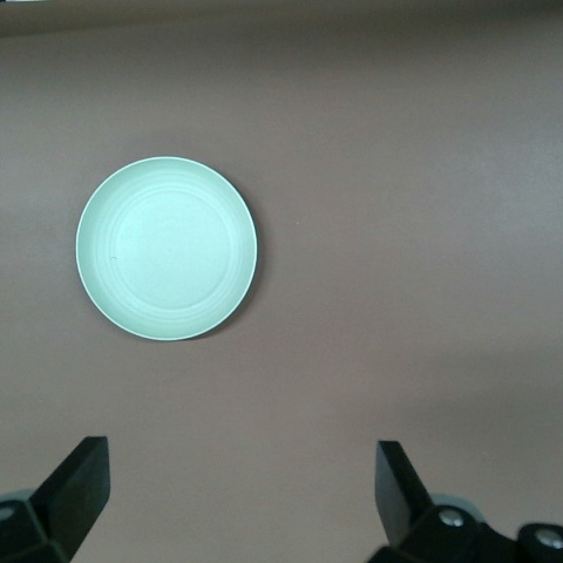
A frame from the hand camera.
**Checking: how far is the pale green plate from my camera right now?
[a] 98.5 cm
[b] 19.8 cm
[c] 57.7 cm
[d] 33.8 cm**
c

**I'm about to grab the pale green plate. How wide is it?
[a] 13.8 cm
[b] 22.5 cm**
b

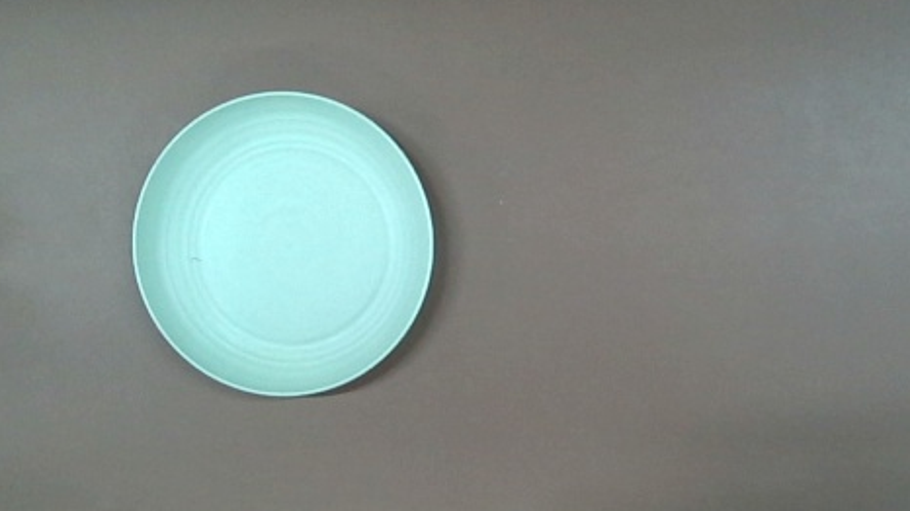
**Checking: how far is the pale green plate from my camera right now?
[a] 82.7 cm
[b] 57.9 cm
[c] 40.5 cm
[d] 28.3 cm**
b

